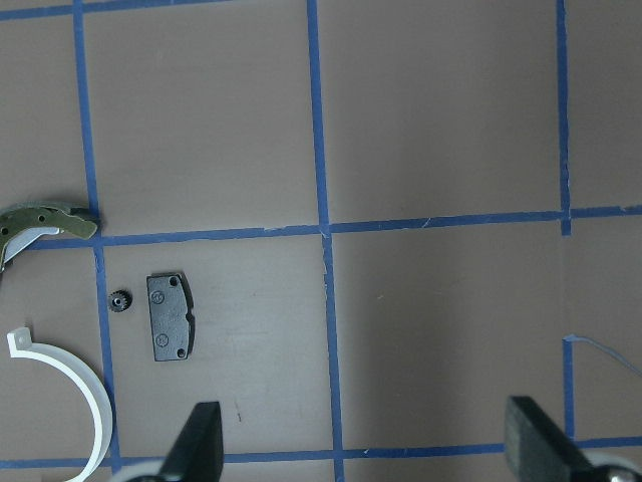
The distance between the lens and the spot at pixel (x=293, y=154) is 0.473 m.
The range from the camera to the spot at pixel (x=502, y=294) is 0.475 m.
The Euclidean distance from the spot at pixel (x=321, y=157) to the spot at pixel (x=293, y=154) measures 0.029 m.
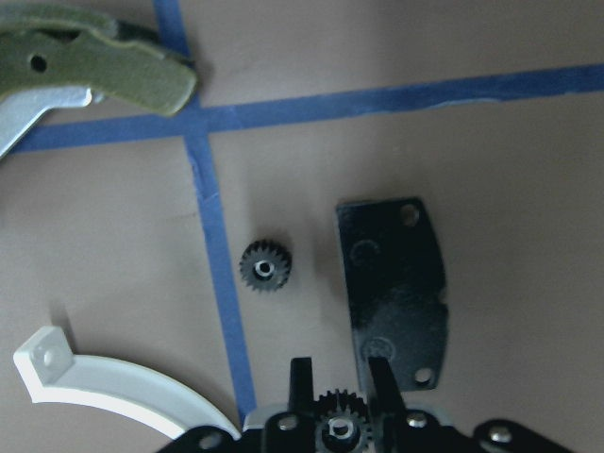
The distance between the lens and the spot at pixel (x=562, y=261) is 0.184 m.
The range from the camera to the spot at pixel (x=327, y=328) is 0.201 m.
The Euclidean distance from the spot at pixel (x=327, y=328) to the spot at pixel (x=557, y=15) measures 0.153 m.
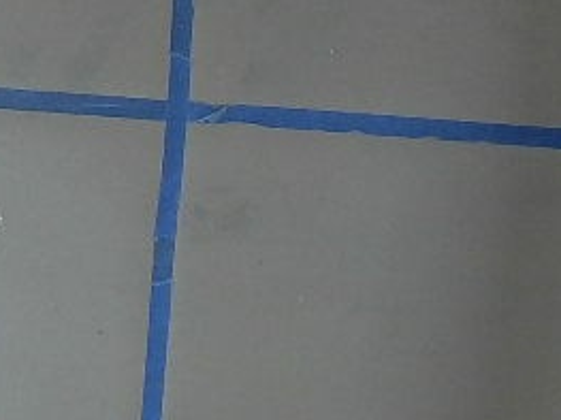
The distance between the lens and the spot at pixel (x=333, y=71) is 0.479 m.
The range from the camera to the spot at pixel (x=233, y=69) is 0.472 m.
The Euclidean distance from the spot at pixel (x=363, y=265) to the spot at pixel (x=333, y=71) measures 0.096 m.
